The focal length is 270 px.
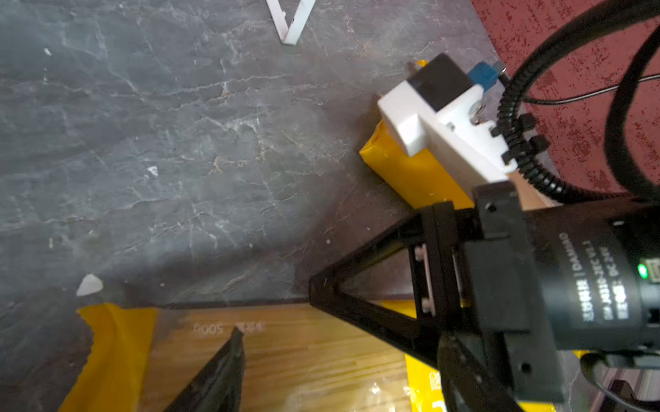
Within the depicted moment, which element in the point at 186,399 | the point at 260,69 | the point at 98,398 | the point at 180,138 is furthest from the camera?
the point at 260,69

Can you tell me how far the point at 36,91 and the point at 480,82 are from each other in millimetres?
229

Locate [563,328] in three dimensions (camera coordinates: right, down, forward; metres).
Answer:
(0.084, 0.041, 0.095)

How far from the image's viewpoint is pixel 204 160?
0.558ft

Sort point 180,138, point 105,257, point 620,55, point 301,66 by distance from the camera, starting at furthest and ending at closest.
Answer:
1. point 620,55
2. point 301,66
3. point 180,138
4. point 105,257

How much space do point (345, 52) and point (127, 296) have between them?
0.26 m

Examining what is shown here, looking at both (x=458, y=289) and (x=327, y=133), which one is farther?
(x=327, y=133)

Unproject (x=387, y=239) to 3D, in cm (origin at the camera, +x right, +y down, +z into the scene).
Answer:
(2.8, 1.5, 13.1)

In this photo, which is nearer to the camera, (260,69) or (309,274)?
(309,274)

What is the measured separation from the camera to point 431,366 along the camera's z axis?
106 millimetres

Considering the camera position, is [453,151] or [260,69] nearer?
[453,151]

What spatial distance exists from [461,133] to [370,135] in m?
0.12

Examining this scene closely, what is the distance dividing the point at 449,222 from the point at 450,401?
0.197 feet

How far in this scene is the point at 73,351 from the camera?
120mm

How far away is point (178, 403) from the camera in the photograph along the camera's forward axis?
7.0 cm

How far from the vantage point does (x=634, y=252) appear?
89mm

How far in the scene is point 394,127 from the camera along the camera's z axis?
0.485ft

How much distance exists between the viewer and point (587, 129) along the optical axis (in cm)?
44.7

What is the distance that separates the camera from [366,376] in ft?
0.48

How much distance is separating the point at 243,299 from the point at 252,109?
12.3 centimetres

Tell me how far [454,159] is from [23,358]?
20.0 cm

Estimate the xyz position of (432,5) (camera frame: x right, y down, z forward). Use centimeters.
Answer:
(16.7, -30.4, 41.6)

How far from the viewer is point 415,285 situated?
0.12m
